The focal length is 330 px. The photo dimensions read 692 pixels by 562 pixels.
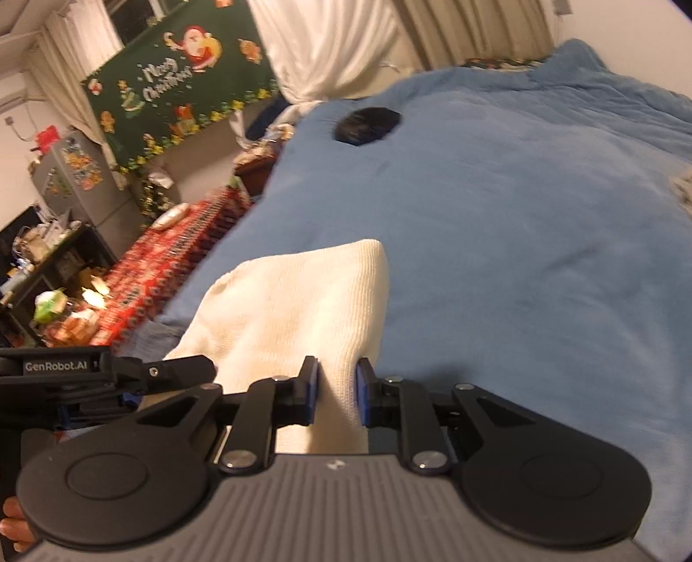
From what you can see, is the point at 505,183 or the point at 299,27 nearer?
the point at 505,183

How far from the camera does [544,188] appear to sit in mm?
403

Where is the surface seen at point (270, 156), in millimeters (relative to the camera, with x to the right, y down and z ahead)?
(-435, -721, 1744)

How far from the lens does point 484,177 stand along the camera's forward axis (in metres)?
0.506

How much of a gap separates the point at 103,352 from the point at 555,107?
134.3 cm

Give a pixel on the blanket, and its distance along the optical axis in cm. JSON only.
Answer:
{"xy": [522, 243], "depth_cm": 36.1}

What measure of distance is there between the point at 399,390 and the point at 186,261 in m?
1.088

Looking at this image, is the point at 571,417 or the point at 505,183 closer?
the point at 571,417

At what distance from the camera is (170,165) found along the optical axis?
7.143ft

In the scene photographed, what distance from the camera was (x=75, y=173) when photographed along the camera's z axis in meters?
1.794

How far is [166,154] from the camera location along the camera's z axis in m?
2.102

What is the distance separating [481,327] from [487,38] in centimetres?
183.4

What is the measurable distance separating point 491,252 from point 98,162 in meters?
2.903

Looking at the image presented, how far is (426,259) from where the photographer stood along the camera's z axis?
0.433 m

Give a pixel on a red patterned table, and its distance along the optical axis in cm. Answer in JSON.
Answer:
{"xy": [181, 260], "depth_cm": 99.1}

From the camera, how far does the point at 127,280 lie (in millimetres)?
1009

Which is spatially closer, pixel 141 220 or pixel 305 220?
pixel 305 220

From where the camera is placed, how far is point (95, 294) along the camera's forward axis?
891 millimetres

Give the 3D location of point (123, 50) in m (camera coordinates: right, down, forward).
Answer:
(-1.582, -1.683, 1.452)
